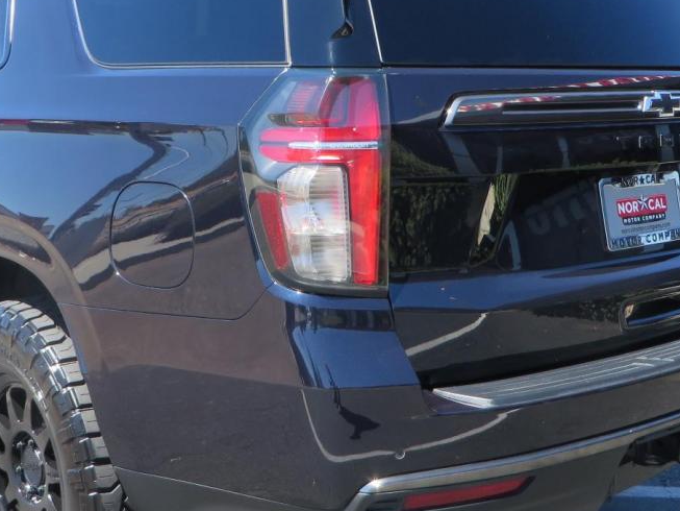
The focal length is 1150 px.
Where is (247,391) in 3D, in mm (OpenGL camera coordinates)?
(-199, -291, -2452)

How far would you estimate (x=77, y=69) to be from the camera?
9.92ft

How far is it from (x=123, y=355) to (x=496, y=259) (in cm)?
90

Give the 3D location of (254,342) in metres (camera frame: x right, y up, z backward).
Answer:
(-0.18, -0.18, -2.41)

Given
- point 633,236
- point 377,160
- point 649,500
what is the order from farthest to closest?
1. point 649,500
2. point 633,236
3. point 377,160

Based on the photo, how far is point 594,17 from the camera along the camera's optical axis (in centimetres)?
294

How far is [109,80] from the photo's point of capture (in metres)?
2.90

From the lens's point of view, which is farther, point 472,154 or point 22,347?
point 22,347

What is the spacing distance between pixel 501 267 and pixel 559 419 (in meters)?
0.35

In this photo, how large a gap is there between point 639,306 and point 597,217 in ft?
0.88

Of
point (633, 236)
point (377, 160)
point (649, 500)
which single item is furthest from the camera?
point (649, 500)

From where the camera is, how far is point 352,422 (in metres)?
2.33

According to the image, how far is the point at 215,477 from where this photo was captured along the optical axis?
2.58m

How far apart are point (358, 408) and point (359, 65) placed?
710 mm

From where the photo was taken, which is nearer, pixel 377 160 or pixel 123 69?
pixel 377 160

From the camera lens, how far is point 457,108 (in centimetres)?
245

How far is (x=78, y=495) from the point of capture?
286 centimetres

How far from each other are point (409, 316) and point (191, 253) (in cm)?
51

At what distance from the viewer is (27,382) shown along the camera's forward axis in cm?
299

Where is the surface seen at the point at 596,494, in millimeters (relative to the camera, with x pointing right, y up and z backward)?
(588, -549, -2674)

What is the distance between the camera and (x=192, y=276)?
252cm

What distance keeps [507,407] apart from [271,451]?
51 cm

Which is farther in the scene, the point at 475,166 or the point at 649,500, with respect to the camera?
the point at 649,500
